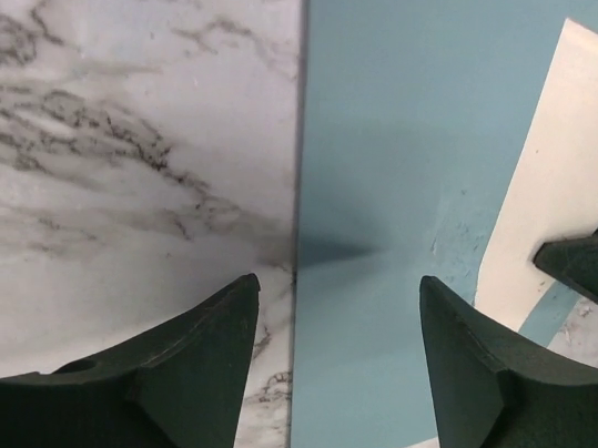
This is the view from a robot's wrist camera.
the teal envelope left/right of gripper: right
the teal envelope depth estimate: 6 inches
